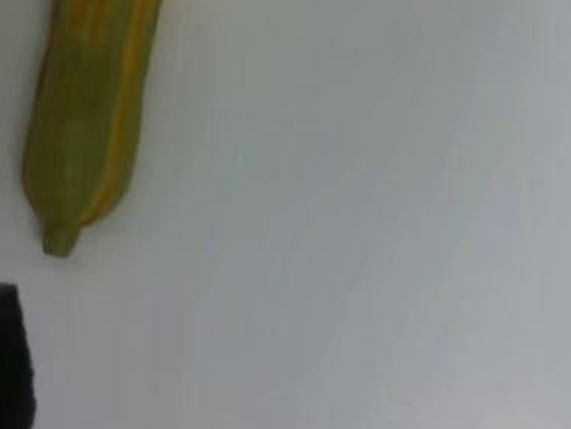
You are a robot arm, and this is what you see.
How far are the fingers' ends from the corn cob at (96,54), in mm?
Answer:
338
